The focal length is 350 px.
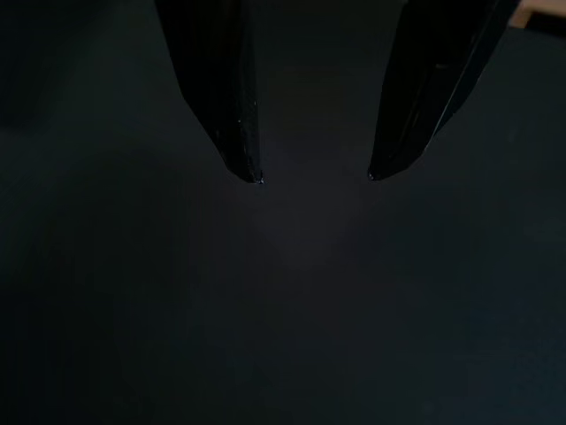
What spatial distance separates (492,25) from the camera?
2.30 inches

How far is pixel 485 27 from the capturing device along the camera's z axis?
0.190ft

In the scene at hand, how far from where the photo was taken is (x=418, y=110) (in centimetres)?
7.0

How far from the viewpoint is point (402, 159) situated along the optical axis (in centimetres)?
8.8

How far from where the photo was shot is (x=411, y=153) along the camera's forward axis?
3.34 inches
